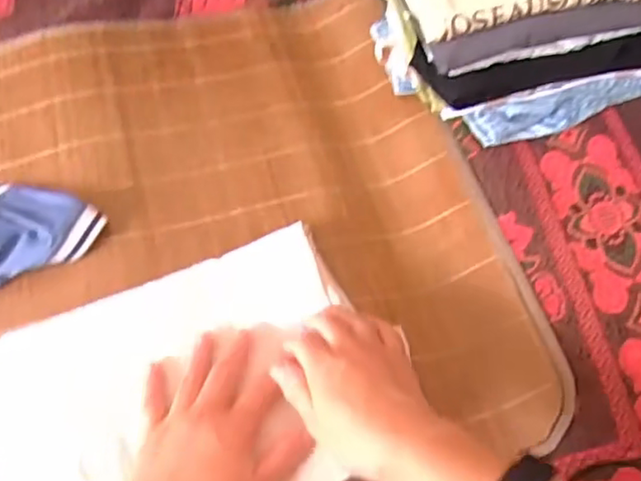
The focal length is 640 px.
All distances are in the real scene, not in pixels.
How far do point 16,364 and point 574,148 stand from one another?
0.529 m

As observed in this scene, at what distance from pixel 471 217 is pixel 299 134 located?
8.06 inches

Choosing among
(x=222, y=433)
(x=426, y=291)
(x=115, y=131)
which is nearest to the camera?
(x=222, y=433)

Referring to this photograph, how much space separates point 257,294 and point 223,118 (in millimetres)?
226

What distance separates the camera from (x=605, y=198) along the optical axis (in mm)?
579

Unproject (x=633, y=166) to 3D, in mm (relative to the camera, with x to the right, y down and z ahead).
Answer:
(307, -72, 592)

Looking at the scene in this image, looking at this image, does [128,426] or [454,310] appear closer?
[128,426]

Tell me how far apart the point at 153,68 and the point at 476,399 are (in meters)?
0.494

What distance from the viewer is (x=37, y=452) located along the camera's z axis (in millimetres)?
490

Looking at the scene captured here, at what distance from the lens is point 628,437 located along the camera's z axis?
47.4 cm

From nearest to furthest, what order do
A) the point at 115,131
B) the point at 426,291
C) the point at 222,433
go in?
1. the point at 222,433
2. the point at 426,291
3. the point at 115,131

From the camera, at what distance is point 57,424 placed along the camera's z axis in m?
0.502

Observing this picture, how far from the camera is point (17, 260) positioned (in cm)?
60.1

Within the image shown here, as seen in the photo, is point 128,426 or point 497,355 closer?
point 128,426

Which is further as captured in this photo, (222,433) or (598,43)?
(598,43)

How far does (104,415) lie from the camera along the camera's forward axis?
0.503 meters

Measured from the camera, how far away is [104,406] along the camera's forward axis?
50.8 centimetres

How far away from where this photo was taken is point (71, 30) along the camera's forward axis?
0.747 metres

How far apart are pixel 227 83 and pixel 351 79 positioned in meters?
0.138

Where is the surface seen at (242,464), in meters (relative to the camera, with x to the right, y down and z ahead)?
(-0.049, 0.148, 0.444)

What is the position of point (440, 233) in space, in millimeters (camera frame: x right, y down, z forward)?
(118, -7, 612)

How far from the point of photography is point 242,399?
48.1 centimetres

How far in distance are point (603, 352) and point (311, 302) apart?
0.814 feet
